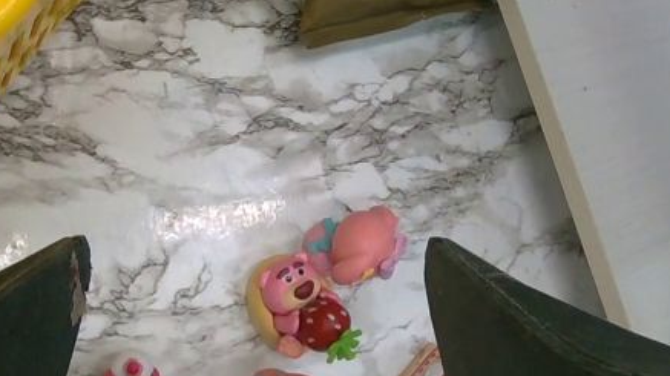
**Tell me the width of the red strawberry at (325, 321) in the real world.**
approximately 28 mm

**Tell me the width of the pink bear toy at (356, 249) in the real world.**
approximately 40 mm

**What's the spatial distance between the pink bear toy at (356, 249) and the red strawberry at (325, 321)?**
approximately 47 mm

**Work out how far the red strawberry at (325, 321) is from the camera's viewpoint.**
approximately 338 mm

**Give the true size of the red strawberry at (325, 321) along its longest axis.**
approximately 40 mm

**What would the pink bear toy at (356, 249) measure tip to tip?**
approximately 60 mm

